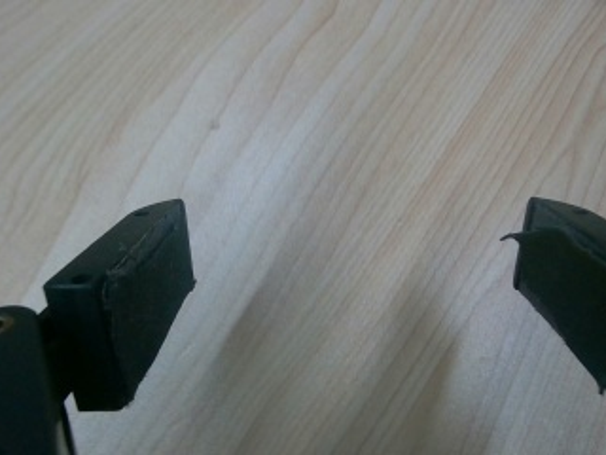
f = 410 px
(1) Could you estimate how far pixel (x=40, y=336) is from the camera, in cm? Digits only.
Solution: 6.4
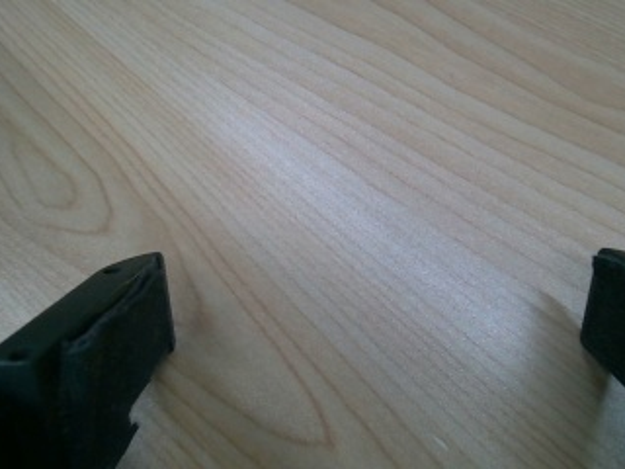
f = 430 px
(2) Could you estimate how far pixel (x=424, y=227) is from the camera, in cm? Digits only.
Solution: 10.6
